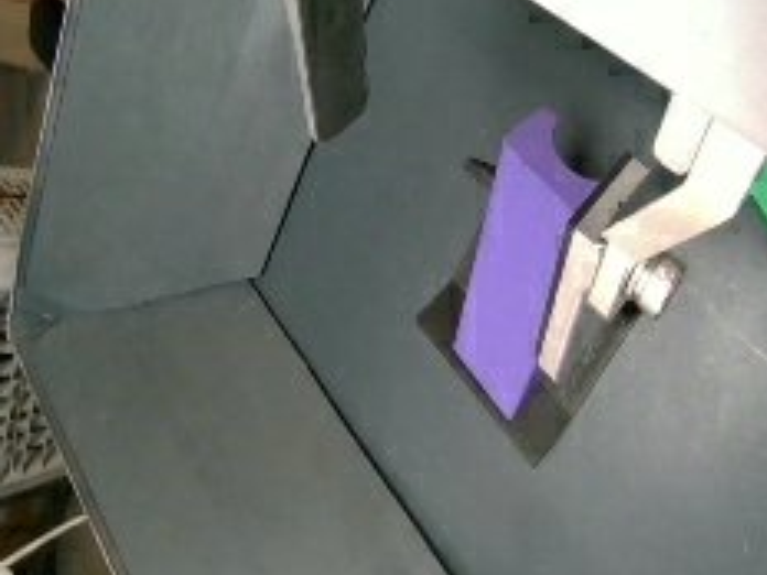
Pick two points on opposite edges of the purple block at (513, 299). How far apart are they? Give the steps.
Real size ≈ 14.9 cm
Opposite edges: (490, 396), (553, 143)
Size in the image = √((553 − 490)² + (396 − 143)²) = 261 px
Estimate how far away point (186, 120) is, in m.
0.456
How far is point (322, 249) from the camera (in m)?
0.485
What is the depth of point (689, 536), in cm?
33.7
